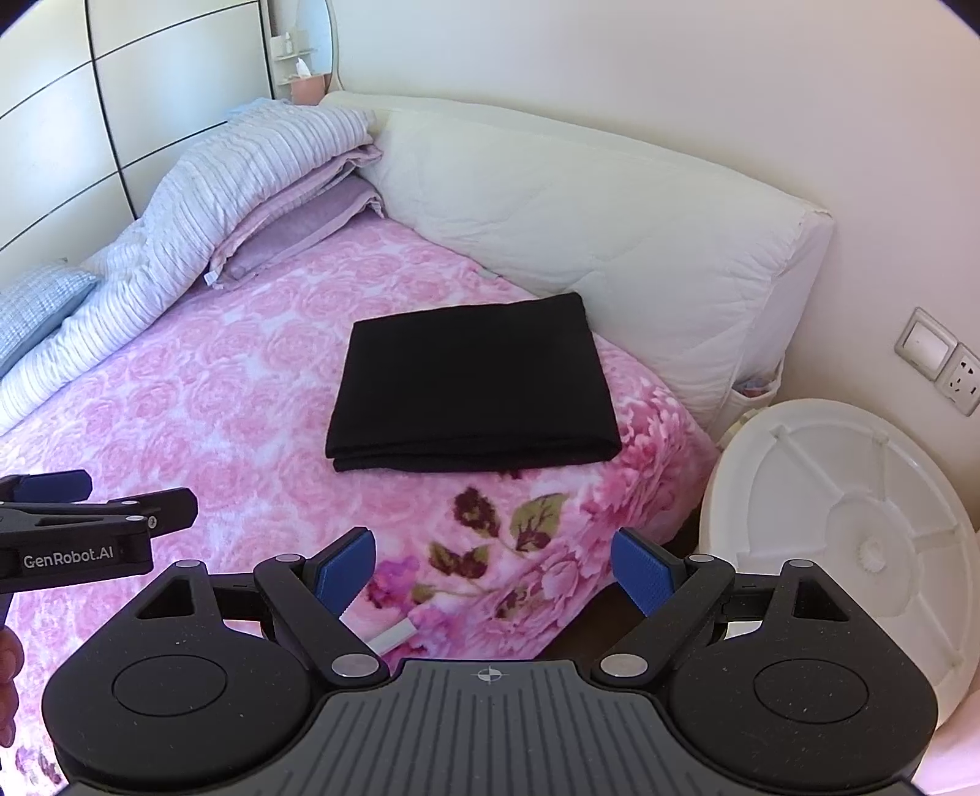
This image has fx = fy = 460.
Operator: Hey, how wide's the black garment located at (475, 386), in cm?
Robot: 33.2cm.
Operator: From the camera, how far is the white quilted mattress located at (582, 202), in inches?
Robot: 22.8in.
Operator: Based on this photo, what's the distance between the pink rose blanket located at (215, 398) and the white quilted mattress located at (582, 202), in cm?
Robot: 62.1cm.
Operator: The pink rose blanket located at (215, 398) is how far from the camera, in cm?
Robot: 62.8cm.
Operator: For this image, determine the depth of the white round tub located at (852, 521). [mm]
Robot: 422mm.
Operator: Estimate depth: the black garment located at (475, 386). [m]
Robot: 0.535m.
